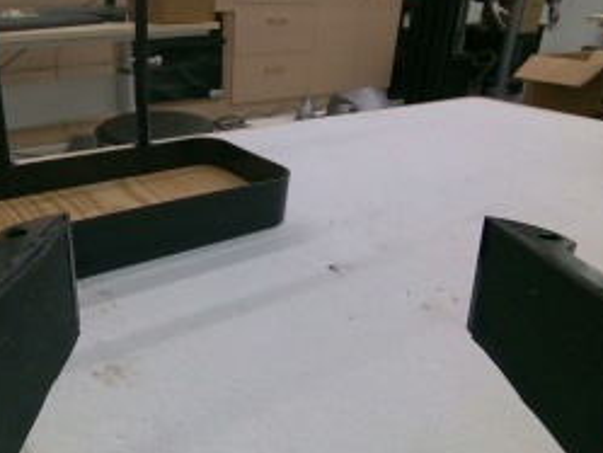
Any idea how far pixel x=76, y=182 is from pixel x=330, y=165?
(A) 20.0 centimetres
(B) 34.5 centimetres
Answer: A
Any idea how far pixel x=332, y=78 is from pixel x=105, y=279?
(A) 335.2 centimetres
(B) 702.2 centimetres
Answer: A
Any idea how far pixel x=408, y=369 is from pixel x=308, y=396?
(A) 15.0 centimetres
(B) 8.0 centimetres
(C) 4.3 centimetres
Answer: C
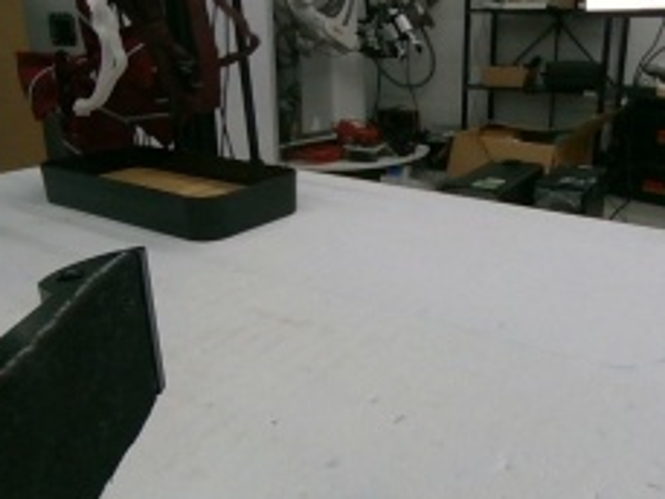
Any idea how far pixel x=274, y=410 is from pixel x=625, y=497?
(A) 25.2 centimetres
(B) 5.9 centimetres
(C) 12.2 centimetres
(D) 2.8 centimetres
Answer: C
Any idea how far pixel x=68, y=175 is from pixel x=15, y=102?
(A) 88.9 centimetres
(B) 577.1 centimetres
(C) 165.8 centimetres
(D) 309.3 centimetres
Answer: C
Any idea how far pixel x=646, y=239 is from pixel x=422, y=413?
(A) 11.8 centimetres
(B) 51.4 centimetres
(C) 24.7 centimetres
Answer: C
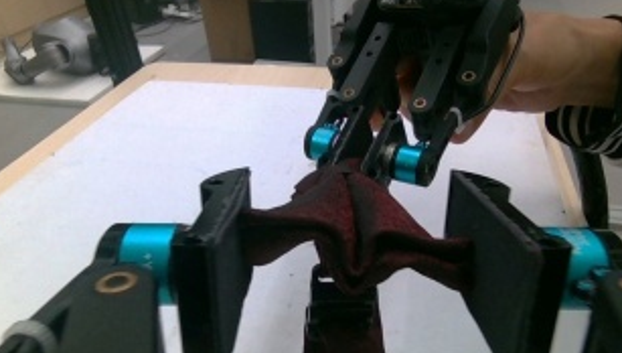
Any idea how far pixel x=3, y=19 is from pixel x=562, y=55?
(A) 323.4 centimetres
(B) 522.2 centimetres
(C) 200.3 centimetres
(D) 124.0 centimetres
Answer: A
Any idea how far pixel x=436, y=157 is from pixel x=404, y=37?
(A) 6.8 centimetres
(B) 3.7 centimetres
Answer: A
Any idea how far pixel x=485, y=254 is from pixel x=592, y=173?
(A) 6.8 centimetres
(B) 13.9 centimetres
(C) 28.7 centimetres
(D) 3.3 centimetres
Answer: C
